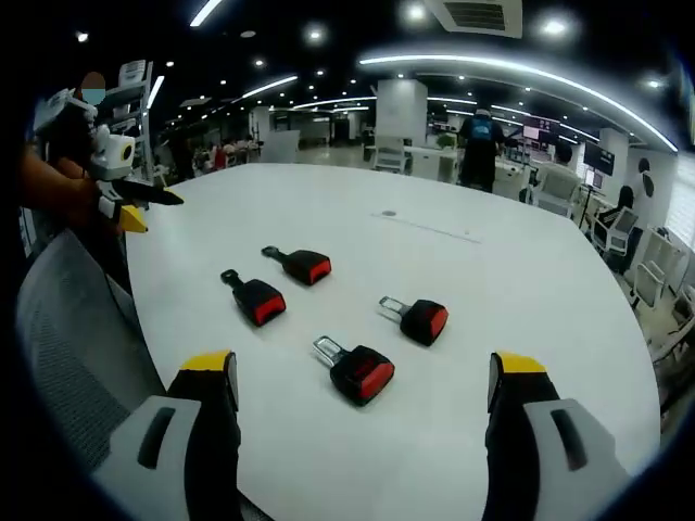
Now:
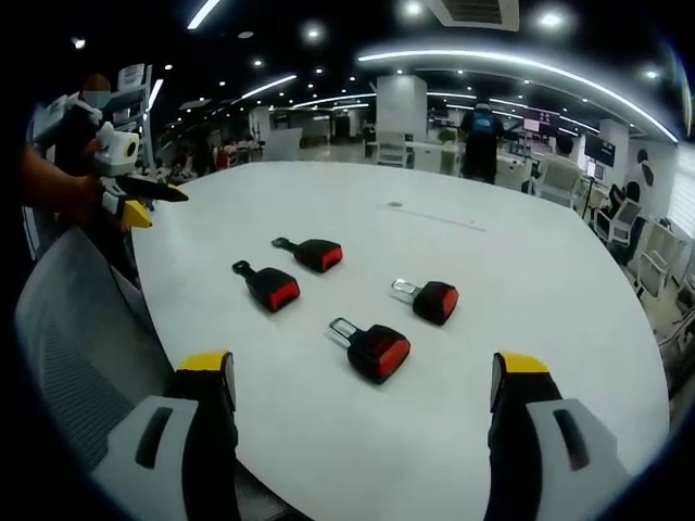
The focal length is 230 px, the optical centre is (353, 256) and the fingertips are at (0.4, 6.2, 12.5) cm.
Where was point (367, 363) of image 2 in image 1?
[350, 386]
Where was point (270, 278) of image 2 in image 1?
[256, 291]
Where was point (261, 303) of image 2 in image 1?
[247, 316]
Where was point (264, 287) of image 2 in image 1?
[250, 300]
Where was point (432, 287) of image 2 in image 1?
[421, 306]
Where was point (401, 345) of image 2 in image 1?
[384, 368]
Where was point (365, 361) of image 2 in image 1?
[348, 384]
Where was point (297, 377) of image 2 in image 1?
[279, 396]
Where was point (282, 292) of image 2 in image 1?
[268, 306]
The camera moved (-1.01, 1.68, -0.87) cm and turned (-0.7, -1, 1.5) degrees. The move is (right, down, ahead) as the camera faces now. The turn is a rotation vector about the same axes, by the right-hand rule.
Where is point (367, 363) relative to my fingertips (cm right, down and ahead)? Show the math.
In image 1: (350, 386)
Lens distortion: too large to triangulate
Estimated depth ≈ 19.5 cm
Right of the camera ≈ 1.3 cm
Down from the camera ≈ 9.9 cm
From the fingertips = (right, down, depth) - fingertips = (1.3, 9.9, 19.5) - (0.4, 6.2, 12.5) = (0.9, 3.7, 7.0) cm
Would the fingertips close on that exact spot? no
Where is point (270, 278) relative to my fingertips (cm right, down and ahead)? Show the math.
In image 1: (256, 291)
Lens distortion: too large to triangulate
Estimated depth ≈ 29.8 cm
Right of the camera ≈ -11.2 cm
Down from the camera ≈ 3.0 cm
From the fingertips = (right, down, depth) - fingertips = (-11.2, 3.0, 29.8) - (0.4, 6.2, 12.5) = (-11.6, -3.2, 17.3) cm
Would the fingertips close on that exact spot? no
